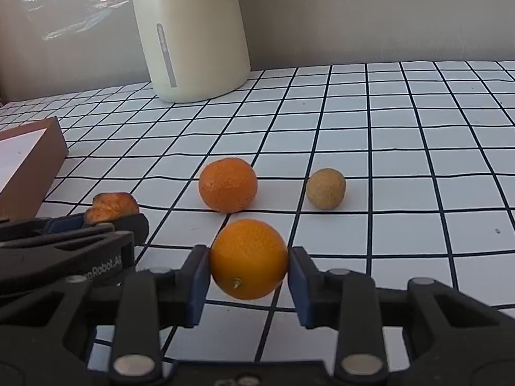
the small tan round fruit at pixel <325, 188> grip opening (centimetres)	2.6
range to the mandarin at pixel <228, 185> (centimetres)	24.9
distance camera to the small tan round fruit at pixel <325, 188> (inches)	9.2
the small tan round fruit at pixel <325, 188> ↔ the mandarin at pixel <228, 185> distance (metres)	0.062
